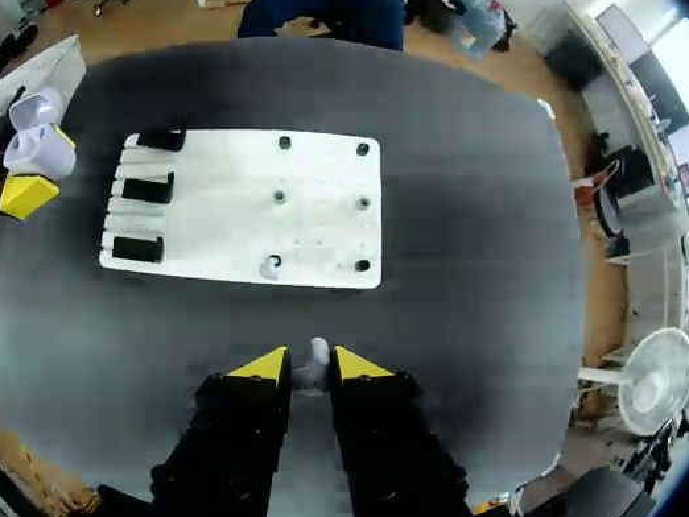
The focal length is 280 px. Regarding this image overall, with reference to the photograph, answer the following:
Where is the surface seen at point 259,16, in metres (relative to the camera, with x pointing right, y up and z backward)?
(-0.242, 0.748, -0.588)

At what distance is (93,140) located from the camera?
0.230m

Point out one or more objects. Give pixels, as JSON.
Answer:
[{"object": "small white earbud", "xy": [312, 360]}]

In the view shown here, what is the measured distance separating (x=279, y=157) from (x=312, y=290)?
13.7cm

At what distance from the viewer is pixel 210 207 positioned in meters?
0.244

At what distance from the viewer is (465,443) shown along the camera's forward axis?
26.5 centimetres

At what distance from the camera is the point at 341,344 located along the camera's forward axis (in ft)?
0.840

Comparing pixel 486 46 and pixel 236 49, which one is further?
pixel 486 46

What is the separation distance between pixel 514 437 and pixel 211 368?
0.399m

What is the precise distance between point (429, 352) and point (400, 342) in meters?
0.036

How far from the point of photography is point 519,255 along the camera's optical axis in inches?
12.19

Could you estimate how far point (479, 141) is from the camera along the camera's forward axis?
323 mm

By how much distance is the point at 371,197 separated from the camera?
0.276 m

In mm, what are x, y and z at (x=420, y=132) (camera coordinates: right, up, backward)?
(94, 151, -305)

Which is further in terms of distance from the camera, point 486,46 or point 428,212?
point 486,46

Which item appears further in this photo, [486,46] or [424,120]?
[486,46]

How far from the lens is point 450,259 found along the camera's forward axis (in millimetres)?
289

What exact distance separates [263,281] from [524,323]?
1.042ft
